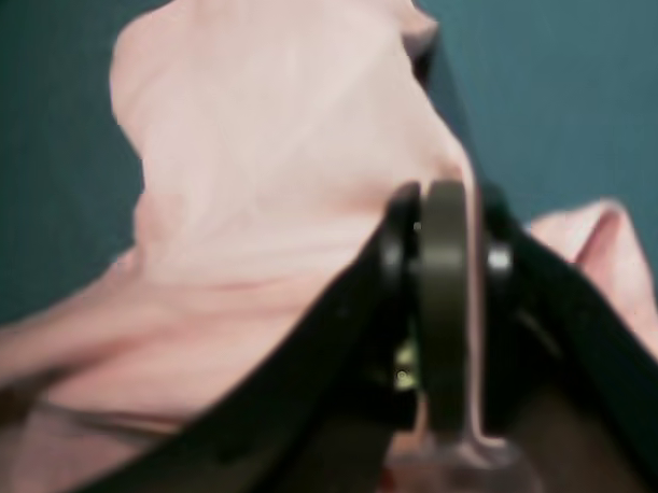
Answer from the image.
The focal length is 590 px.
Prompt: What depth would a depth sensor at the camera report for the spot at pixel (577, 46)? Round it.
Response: 6 in.

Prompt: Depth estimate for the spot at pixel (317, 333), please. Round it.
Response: 3 in.

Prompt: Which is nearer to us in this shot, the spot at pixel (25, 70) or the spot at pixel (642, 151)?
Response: The spot at pixel (642, 151).

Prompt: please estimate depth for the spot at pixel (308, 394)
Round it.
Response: 3 in.

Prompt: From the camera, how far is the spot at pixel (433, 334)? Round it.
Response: 4 in.

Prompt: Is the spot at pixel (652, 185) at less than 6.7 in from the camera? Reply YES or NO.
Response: YES.

